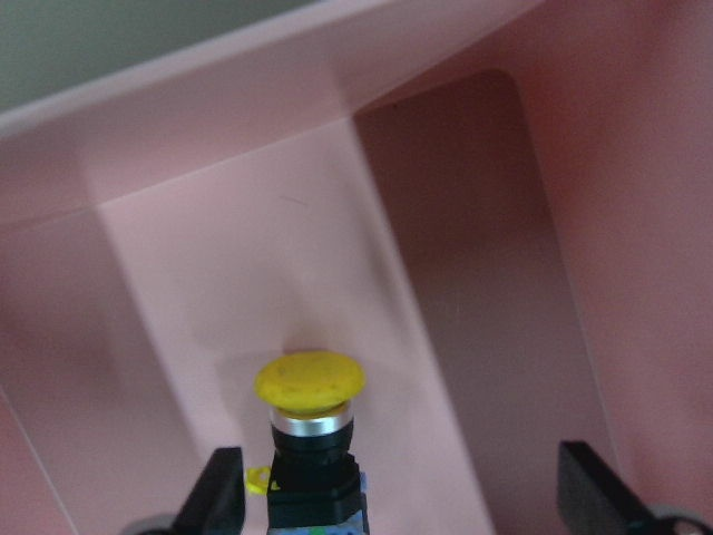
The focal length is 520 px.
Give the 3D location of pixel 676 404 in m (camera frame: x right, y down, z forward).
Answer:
(0.104, 0.044, 0.167)

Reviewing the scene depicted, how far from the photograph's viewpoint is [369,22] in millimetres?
96

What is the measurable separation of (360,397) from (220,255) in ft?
0.252

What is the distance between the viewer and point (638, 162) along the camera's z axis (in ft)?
0.473

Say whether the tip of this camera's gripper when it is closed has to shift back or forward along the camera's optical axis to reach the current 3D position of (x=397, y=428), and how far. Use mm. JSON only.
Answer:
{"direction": "forward", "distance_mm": 46}

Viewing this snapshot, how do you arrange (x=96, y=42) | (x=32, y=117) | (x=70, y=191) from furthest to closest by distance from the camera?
(x=96, y=42) → (x=70, y=191) → (x=32, y=117)

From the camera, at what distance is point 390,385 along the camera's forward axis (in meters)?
0.203

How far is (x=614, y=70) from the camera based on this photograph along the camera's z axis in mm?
139

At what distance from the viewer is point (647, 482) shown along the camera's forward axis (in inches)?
7.96

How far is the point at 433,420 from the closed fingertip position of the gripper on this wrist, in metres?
0.050

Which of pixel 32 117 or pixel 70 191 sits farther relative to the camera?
pixel 70 191

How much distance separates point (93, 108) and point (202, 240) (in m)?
0.102

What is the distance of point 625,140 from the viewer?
0.146 meters

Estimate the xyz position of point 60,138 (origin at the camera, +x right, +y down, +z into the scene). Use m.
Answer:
(-0.057, -0.025, 0.098)

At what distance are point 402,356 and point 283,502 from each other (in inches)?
2.66

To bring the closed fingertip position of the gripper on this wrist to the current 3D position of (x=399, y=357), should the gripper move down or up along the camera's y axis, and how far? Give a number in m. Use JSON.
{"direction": "up", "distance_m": 0.024}

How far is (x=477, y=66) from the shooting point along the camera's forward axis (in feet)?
0.587

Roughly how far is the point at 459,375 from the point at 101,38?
0.178 metres

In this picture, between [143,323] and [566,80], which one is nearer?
[566,80]

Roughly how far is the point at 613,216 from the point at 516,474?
11.4 cm

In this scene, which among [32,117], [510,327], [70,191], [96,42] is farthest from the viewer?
[510,327]

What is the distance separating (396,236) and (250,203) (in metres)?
0.055

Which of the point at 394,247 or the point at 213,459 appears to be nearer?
the point at 213,459

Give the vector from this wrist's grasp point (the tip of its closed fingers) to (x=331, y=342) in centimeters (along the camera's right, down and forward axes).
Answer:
(-2.2, -3.0, 3.8)

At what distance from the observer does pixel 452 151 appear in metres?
0.190

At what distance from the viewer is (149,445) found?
20.1 centimetres

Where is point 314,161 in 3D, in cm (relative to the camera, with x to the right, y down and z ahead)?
(-1.6, -3.9, 18.7)
